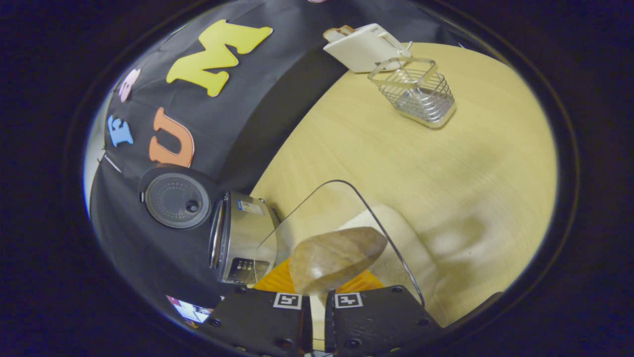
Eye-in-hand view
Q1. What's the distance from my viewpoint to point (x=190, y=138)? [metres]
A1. 0.479 m

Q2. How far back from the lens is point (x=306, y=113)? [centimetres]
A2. 56.1 cm

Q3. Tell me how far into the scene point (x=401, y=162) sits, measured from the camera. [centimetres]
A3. 23.3 cm

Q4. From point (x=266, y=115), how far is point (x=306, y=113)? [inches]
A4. 6.1 in

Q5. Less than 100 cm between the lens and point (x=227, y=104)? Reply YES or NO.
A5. YES

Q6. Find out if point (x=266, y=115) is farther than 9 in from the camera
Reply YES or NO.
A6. YES

